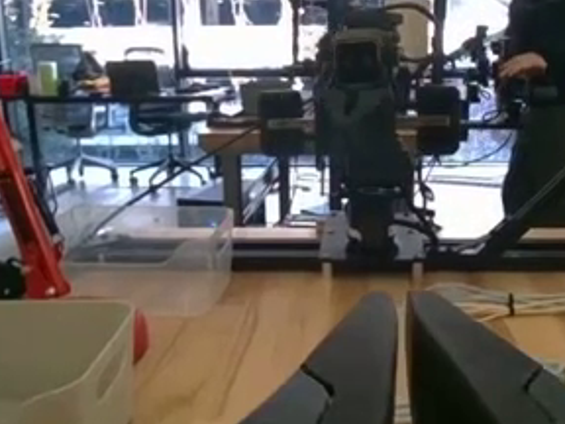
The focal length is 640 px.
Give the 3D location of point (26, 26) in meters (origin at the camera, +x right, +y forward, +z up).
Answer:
(-1.834, 4.762, 1.340)

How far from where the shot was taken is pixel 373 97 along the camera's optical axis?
0.588 metres

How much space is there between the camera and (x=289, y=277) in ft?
2.474

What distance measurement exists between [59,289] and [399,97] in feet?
1.166

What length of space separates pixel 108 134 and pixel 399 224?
4.092 metres

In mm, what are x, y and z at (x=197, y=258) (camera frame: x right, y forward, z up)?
(-86, 663, -47)

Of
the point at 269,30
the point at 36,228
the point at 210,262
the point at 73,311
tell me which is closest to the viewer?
the point at 73,311

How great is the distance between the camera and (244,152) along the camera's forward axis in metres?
2.063

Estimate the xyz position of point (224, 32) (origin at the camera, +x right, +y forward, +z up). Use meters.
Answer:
(-0.400, 4.561, 1.273)

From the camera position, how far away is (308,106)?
606 mm

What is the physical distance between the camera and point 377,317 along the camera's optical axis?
0.091 meters

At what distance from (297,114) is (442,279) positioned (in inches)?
10.54

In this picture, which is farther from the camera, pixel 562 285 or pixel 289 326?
pixel 562 285

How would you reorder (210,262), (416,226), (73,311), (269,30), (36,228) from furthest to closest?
1. (269,30)
2. (416,226)
3. (210,262)
4. (36,228)
5. (73,311)

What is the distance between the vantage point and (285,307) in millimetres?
669

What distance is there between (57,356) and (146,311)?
174mm

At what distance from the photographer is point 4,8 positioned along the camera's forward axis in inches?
187.54

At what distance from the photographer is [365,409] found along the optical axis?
0.212ft

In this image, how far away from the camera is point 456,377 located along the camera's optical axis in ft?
0.238

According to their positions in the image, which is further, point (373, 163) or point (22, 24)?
point (22, 24)

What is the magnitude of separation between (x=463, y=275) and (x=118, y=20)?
4.414m

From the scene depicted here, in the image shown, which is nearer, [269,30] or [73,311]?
[73,311]

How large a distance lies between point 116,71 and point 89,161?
1008 mm
